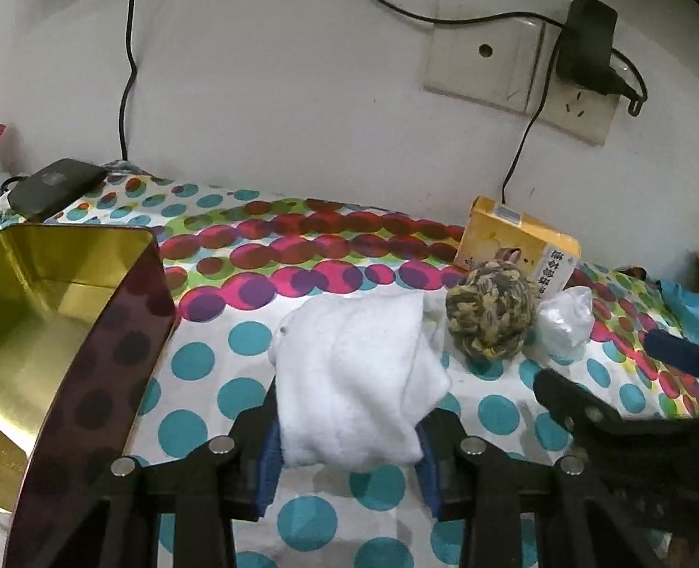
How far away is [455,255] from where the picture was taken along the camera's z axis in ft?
0.814

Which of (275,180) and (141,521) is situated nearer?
(141,521)

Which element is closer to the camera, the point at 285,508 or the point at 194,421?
the point at 285,508

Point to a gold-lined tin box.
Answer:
(49, 306)

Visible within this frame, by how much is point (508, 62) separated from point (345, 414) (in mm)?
267

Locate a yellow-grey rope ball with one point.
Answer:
(493, 312)

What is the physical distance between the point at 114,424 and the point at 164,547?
0.189 ft

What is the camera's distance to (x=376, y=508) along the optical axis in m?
0.117

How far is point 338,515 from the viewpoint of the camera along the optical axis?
0.113m

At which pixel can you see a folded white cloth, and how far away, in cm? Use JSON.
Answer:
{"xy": [353, 378], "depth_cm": 8.6}

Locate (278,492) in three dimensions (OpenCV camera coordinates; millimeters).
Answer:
(-29, 86, 119)

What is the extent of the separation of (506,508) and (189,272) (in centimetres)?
22.1

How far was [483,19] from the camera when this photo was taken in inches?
7.03

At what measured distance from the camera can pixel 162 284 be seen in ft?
0.530

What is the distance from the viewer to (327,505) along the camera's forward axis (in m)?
0.116

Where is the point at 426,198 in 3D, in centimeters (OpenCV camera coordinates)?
(7.0, -7.8, 29.5)

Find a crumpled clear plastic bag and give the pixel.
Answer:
(565, 323)

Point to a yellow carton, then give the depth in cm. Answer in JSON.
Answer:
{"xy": [518, 246], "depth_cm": 21.5}

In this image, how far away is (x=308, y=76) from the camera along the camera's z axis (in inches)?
9.48

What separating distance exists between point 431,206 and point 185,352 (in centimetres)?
23.8

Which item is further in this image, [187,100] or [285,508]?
[187,100]

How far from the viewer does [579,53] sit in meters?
0.146
